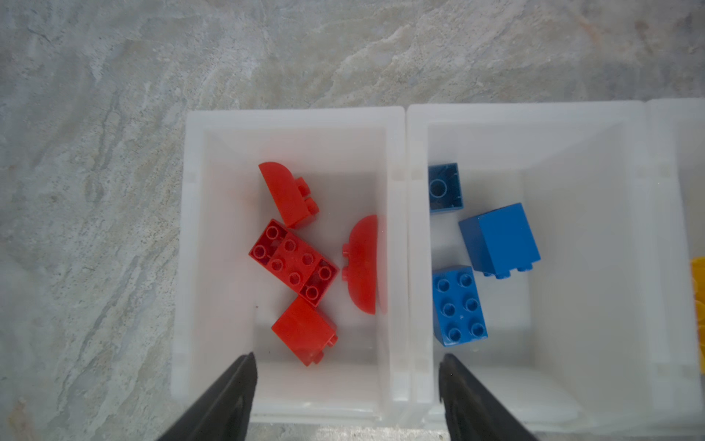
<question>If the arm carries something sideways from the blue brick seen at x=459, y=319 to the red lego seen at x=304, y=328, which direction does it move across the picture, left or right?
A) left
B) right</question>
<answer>A) left</answer>
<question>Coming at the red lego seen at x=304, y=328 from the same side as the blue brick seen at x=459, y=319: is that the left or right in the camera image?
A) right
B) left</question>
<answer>A) right</answer>
